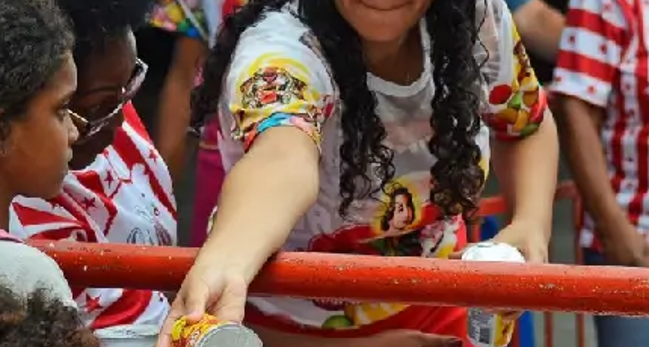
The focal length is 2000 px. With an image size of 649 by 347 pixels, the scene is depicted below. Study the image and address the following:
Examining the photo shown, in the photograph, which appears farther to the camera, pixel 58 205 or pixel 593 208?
pixel 593 208

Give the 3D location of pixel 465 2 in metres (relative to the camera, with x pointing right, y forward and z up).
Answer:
(0.24, 3.39, 0.29)

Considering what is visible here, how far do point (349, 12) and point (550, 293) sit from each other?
65cm

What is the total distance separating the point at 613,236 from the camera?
5242mm

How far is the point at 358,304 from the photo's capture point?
3.25 m

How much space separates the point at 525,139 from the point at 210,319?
3.80ft

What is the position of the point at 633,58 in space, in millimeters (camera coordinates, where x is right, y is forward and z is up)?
(821, 5309, 307)

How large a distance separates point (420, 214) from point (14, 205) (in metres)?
0.70

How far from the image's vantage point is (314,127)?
3.10m

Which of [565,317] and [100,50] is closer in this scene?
[100,50]

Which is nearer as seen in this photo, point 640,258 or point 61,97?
point 61,97

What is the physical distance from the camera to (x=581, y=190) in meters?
5.31

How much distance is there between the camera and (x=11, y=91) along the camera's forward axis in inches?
107

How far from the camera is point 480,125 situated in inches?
135

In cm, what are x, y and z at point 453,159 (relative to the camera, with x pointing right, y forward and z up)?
(22, 338, 2)

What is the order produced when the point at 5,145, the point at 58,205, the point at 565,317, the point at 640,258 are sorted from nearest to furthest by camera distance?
the point at 5,145 → the point at 58,205 → the point at 640,258 → the point at 565,317

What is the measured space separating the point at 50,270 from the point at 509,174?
1257 mm

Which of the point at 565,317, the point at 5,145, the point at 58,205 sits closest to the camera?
the point at 5,145

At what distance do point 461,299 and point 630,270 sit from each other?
248 mm

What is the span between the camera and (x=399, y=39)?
3.37 meters

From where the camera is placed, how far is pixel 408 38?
3.41 metres

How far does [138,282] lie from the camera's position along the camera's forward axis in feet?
9.75

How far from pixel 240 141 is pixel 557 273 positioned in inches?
23.2
